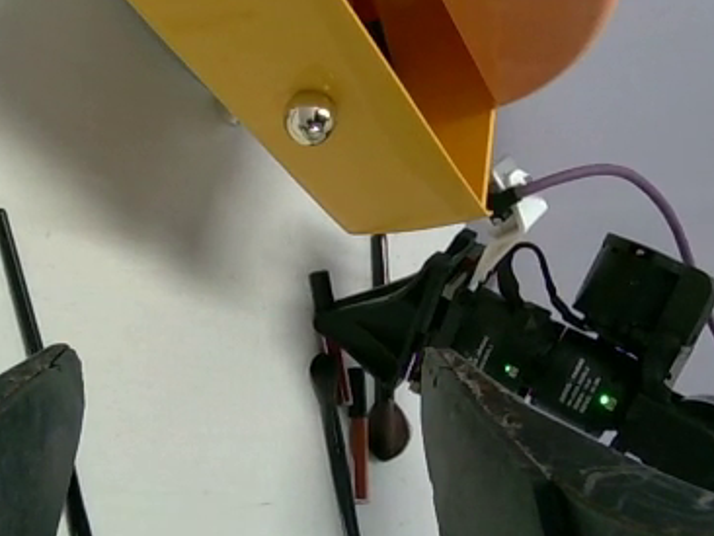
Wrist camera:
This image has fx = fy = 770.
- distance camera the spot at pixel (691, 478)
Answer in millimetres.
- approximately 424 mm
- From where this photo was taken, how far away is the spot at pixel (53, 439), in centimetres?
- approximately 12.7 cm
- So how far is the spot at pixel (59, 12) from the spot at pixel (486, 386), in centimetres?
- approximately 34.4 cm
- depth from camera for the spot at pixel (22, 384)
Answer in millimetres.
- approximately 113 mm
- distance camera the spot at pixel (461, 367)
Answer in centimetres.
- approximately 13.0 cm
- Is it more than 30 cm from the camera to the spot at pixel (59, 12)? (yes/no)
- yes
